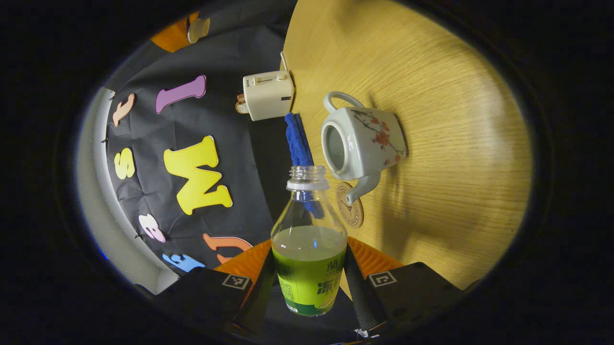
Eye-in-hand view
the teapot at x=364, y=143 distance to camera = 0.084 m.
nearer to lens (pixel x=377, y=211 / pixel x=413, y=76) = Pixel x=413, y=76.
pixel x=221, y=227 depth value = 0.589 m.
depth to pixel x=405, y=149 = 0.096 m.
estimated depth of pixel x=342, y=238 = 0.096 m.
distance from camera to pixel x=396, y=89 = 0.089 m.
